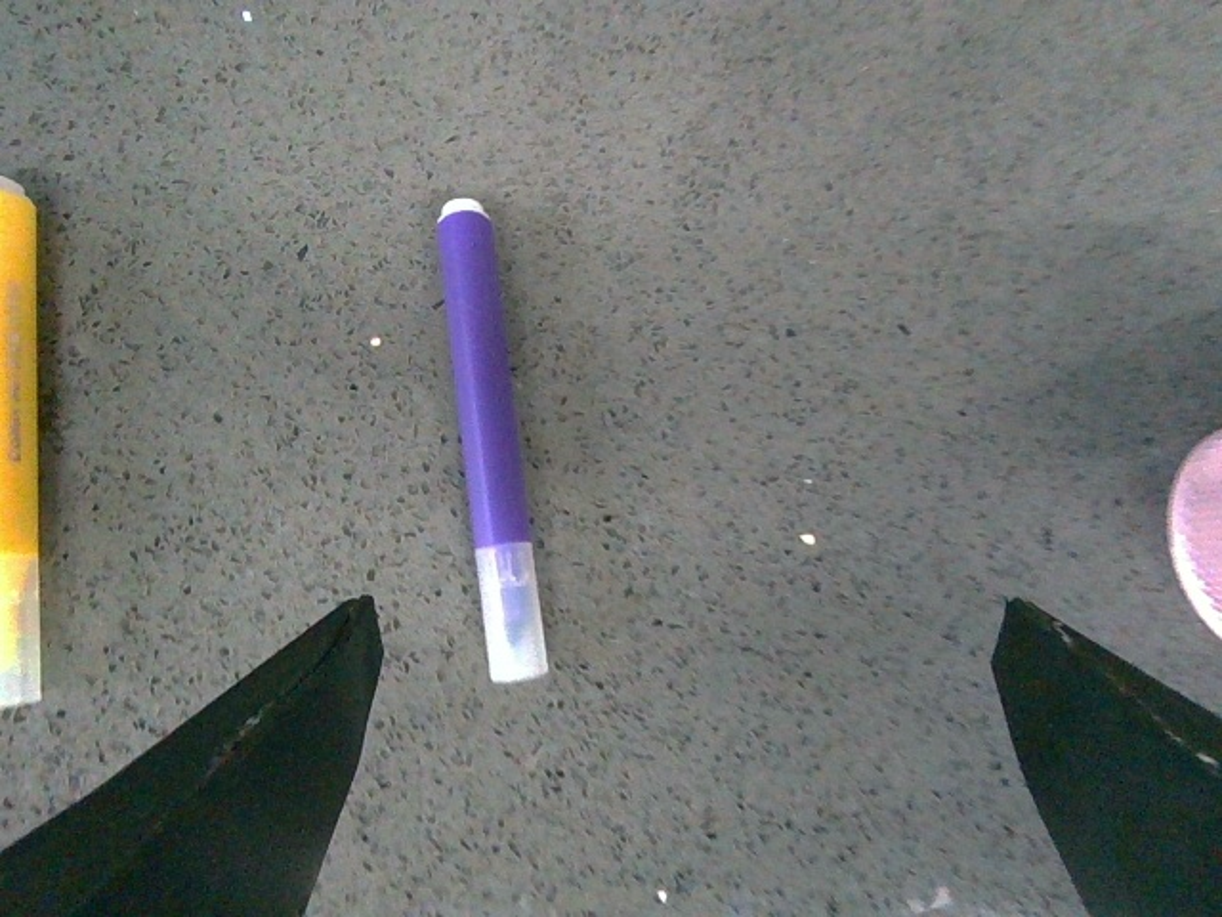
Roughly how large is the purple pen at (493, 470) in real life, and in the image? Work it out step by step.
Actual size ≈ 13.2 cm
Edge pixels: (460, 199), (519, 678)
Size in the image = sqrt((519 - 460)^2 + (678 - 199)^2) = 483 px
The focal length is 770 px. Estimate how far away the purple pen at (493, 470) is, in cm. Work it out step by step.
Distance = focal length * actual size / size in the image = 770 * 13.2 / 483 = 21.0 cm
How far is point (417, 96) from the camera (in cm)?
22.9
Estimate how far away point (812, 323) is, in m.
0.237
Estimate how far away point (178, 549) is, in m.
0.192
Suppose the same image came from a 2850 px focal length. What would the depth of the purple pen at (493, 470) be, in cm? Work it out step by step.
Distance = focal length * actual size / size in the image = 2850 * 13.2 / 483 = 77.9 cm
